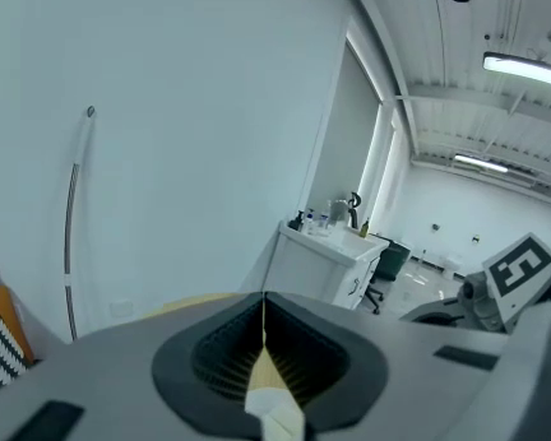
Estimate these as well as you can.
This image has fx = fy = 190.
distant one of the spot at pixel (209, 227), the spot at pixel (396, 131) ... the spot at pixel (396, 131)
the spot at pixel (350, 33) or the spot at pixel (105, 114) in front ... the spot at pixel (105, 114)
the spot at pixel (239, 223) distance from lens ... 979mm
